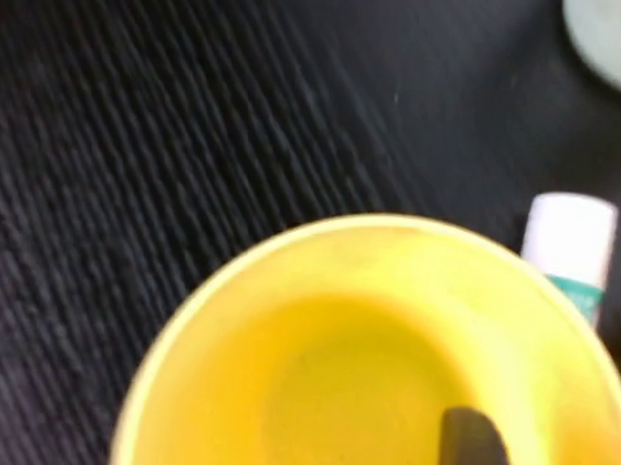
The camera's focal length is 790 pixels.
Q: Give me the depth of the surface at [362, 179]. Roughly is fine.
A: 217 mm
Q: Camera-to-surface at [373, 154] range? Roughly is fine.
A: 218 mm
Q: Give the depth of the surface at [273, 80] relative to the camera. Roughly is fine.
A: 223 mm
Q: Estimate the distance between the camera and the surface at [517, 181]. Roughly is fine.
A: 218 mm
